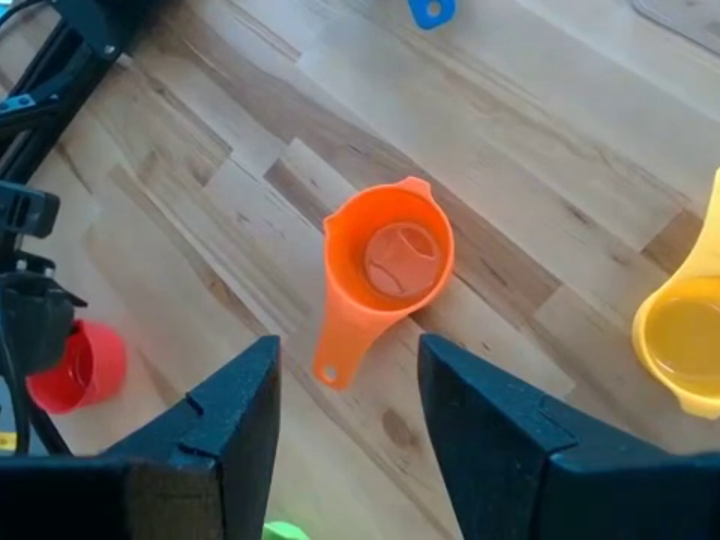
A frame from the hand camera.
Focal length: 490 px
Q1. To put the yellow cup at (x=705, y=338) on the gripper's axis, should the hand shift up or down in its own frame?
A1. down

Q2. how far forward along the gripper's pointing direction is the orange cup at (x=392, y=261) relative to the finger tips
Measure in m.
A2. 0.249m

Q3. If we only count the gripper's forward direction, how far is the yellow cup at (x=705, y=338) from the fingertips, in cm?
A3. 16.2cm

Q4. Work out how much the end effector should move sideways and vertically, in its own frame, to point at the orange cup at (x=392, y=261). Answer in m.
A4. right by 0.051m, then down by 0.066m

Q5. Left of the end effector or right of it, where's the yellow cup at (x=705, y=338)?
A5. right

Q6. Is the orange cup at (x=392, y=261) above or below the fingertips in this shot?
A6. above

